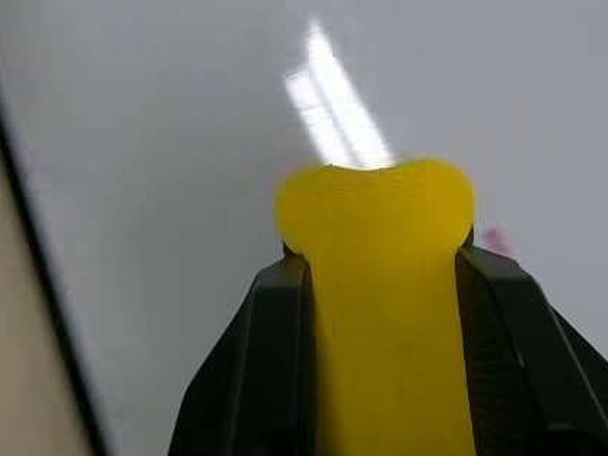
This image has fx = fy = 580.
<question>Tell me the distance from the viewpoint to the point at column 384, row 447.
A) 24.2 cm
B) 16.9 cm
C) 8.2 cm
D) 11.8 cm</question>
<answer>C</answer>
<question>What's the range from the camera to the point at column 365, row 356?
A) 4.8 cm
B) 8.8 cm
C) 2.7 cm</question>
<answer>B</answer>
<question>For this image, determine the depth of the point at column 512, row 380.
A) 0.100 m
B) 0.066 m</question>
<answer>B</answer>
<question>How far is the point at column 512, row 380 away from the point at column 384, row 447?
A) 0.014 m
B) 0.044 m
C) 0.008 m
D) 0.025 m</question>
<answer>D</answer>
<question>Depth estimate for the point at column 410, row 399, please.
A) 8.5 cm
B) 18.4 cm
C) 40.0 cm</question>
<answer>A</answer>
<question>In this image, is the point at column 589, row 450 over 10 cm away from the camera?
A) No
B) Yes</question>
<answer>A</answer>
